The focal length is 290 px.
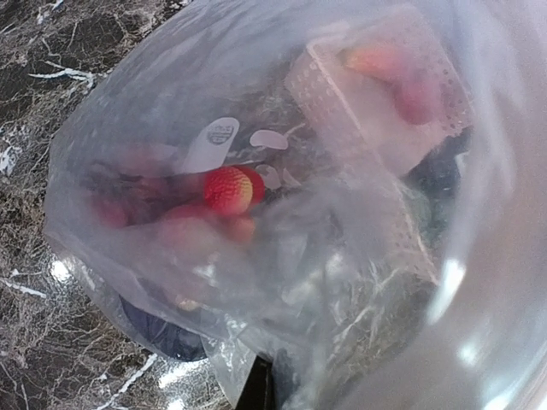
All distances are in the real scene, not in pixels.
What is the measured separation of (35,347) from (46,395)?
0.205ft

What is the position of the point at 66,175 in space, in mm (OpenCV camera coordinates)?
(-188, -29, 231)

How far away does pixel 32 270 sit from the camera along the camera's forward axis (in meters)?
0.220

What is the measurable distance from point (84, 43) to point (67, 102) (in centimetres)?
7.1

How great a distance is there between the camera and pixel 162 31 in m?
0.264

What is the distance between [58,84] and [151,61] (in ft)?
0.340

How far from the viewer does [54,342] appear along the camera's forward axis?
222 millimetres

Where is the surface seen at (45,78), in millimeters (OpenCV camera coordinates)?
(-230, -134, 226)

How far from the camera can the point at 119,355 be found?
0.245 metres

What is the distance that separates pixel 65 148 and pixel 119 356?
0.213 metres

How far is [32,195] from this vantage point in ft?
0.732

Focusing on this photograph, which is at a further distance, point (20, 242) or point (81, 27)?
point (81, 27)

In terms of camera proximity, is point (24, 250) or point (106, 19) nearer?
point (24, 250)

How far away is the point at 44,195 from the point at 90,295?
10.8 centimetres

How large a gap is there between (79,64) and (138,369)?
1.057 ft

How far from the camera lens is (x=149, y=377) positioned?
0.830 ft

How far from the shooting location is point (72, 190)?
0.229 m

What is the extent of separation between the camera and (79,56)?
23.8 cm

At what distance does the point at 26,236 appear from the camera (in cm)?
22.0

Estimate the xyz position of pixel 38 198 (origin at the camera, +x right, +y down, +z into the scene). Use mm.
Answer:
(-220, -8, 226)
